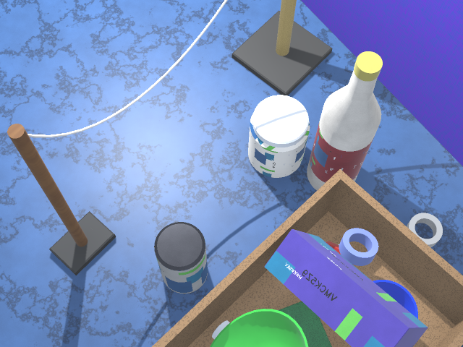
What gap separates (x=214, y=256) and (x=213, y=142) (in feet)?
0.614

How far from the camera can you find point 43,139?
41.41 inches

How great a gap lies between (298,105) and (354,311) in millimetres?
319

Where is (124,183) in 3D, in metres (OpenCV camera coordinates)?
(-0.165, 0.016, 1.021)

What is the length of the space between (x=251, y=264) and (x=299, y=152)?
20.4cm

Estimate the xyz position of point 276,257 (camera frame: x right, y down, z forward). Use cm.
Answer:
(5.6, 10.5, 82.9)

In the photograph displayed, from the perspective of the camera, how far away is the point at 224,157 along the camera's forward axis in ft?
3.417

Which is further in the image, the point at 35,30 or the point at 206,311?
the point at 35,30

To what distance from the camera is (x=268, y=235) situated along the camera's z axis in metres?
0.988

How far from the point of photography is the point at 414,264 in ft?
2.951

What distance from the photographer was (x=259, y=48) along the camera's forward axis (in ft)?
3.644

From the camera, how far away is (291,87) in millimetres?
1079

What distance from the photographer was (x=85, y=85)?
3.591 feet

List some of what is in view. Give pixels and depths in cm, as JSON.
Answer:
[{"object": "jar", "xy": [278, 136], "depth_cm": 92.9}]

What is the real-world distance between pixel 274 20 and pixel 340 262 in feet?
1.599

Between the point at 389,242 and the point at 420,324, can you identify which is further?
the point at 389,242

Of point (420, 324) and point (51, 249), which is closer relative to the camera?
point (420, 324)

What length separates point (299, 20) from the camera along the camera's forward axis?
1.154 meters
